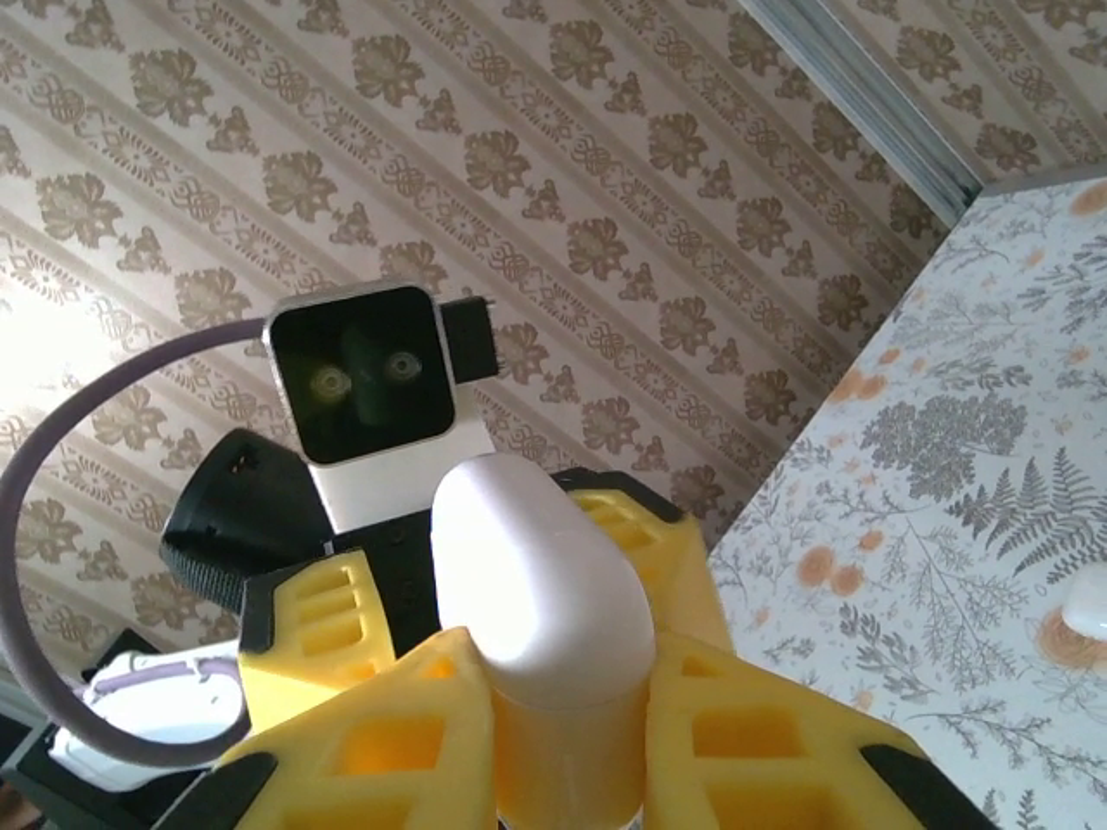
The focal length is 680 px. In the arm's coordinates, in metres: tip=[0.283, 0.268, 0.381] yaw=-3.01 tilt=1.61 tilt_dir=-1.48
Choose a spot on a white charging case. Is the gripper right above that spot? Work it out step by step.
White charging case: pixel (537, 569)
Going straight down, the gripper lands at: (567, 671)
Gap right in the image ~ 0.013 m (measured in the arm's xy plane; from this camera angle, the point appears left of the landing spot)
Gap up in the image ~ -0.006 m (measured in the arm's xy plane; from this camera angle, the point appears above the landing spot)
Image right, in the arm's axes = (cos(yaw), sin(yaw)) = (cos(-3.01), sin(-3.01)) = (-0.991, -0.131)
Image up, in the arm's axes = (-sin(yaw), cos(yaw)) = (0.131, -0.991)
Move = gap right * image right + gap up * image up = 0.013 * (-0.991, -0.131) + (-0.006) * (0.131, -0.991) = (-0.014, 0.004) m
Goal = tip + move = (0.283, 0.268) + (-0.014, 0.004) = (0.269, 0.272) m
Distance to move = sqrt((-0.014)**2 + 0.004**2) = 0.015 m
Lined up (within 0.02 m)? 0.015 < 0.02, so yes
